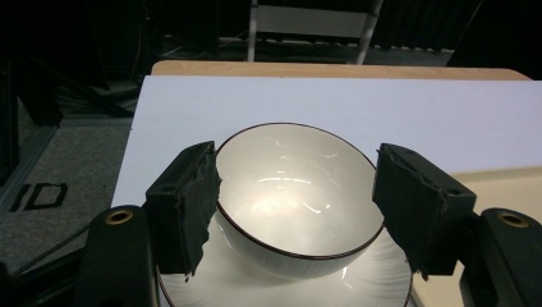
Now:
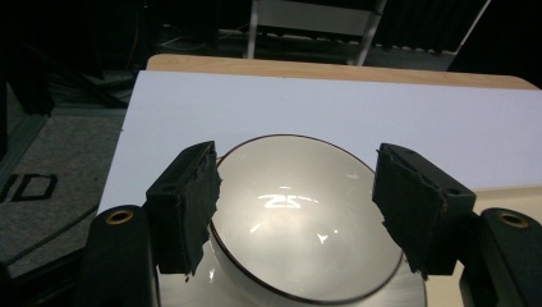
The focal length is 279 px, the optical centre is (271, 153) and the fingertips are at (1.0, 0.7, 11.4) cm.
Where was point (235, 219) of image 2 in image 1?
[237, 201]
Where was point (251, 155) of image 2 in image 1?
[248, 142]
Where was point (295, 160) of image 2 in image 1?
[290, 145]
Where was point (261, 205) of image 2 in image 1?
[260, 188]
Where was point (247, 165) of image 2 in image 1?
[245, 151]
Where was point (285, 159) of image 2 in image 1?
[280, 144]
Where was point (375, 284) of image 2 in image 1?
[360, 244]
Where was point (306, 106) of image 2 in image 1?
[302, 102]
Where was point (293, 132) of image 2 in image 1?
[288, 121]
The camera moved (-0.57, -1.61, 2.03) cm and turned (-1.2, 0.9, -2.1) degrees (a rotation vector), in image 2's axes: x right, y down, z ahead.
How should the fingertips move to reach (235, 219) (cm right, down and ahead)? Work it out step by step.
In image 1: (237, 201)
Lens distortion: small
Without the rotation = (237, 201) rotated by (1.2, -0.9, 2.1) degrees = (231, 194)
Disparity in y = 194 - 219 = -25 px
Pixels from centre = 194 - 153 = 41 px
Depth = (focal length * move down - pixels from centre * move ahead) / disparity = (279 * (-1.61) - 41 * 2.03) / (-25) = (-449.19 - 83.23) / (-25) = -532.42 / (-25) = 21.3 cm
Right of the camera = (x - centre x) * depth / focal length = (235 - 271) * 21.3 / 279 = -2.7 cm
Down from the camera = (y - centre y) * depth / focal length = (219 - 153) * 21.3 / 279 = 5.0 cm
Offset = (right, down, depth) - fingertips = (-2.7, 5.0, 21.3) - (1.0, 0.7, 11.4) = (-3.7, 4.3, 9.9) cm
Would the fingertips close on that exact spot? no
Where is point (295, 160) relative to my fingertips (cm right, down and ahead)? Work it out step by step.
In image 1: (290, 145)
Lens distortion: small
Without the rotation = (290, 145) rotated by (1.2, -0.9, 2.1) degrees = (286, 140)
Disparity in y = 140 - 160 = -20 px
Pixels from centre = 140 - 153 = -13 px
Depth = (focal length * move down - pixels from centre * move ahead) / disparity = (279 * (-1.61) - (-13) * 2.03) / (-20) = (-449.19 - (-26.39)) / (-20) = -422.8 / (-20) = 21.1 cm
Right of the camera = (x - centre x) * depth / focal length = (295 - 271) * 21.1 / 279 = 1.8 cm
Down from the camera = (y - centre y) * depth / focal length = (160 - 153) * 21.1 / 279 = 0.5 cm
Offset = (right, down, depth) - fingertips = (1.8, 0.5, 21.1) - (1.0, 0.7, 11.4) = (0.8, -0.2, 9.7) cm
Would the fingertips close on that exact spot? no
